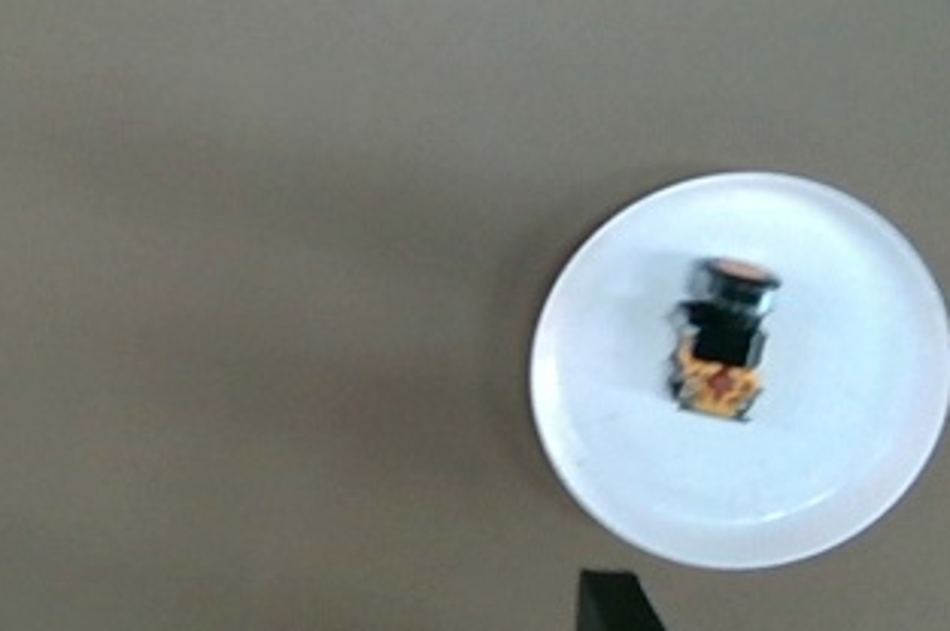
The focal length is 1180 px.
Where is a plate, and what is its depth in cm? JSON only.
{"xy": [769, 486], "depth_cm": 55.4}
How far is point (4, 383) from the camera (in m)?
0.587
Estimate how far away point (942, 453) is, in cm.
54.7
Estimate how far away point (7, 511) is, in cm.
59.7
